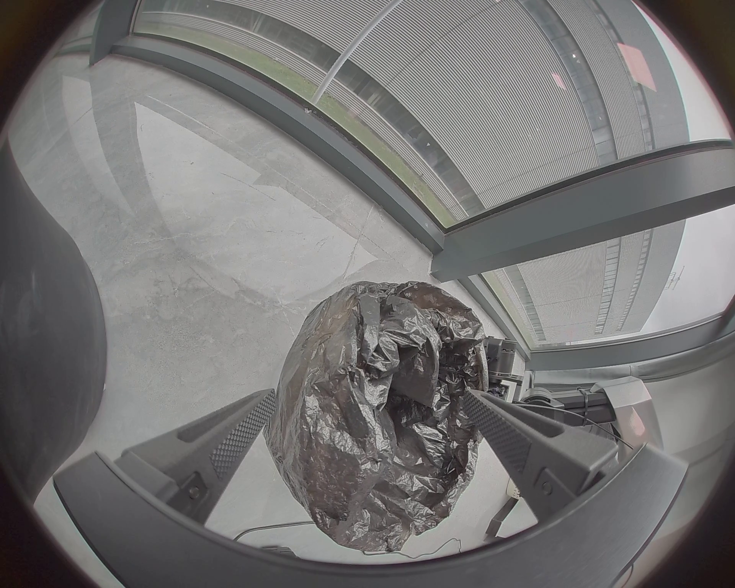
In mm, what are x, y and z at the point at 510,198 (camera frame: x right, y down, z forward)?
(399, -270, 446)

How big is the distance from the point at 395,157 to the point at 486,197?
27.8 cm

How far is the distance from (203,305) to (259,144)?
33.6 cm

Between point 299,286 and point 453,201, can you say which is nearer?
point 299,286

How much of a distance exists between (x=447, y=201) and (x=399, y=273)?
0.262m

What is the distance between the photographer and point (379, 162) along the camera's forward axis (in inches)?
18.03

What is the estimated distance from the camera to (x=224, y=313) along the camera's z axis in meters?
0.265

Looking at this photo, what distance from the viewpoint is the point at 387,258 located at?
1.636 feet

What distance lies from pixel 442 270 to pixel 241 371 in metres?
0.548

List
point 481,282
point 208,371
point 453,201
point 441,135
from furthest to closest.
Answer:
point 481,282 > point 453,201 > point 441,135 > point 208,371

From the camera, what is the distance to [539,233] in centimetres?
36.2

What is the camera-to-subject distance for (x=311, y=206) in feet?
1.252

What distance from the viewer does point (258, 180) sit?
31.6cm

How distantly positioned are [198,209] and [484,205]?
67.5 centimetres

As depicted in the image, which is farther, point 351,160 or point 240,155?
point 351,160

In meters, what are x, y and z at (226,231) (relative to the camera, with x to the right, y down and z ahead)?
(-0.233, -0.106, 0.278)

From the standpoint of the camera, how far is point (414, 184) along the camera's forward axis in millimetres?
500

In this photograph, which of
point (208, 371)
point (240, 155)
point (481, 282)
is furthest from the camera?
point (481, 282)

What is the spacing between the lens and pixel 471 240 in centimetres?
51.5

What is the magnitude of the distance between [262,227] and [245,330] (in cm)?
18.0

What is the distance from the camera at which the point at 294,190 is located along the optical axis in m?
0.361

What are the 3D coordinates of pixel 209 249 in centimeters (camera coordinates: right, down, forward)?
(-25.0, -7.3, 26.0)

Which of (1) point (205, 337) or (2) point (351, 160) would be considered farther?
(2) point (351, 160)
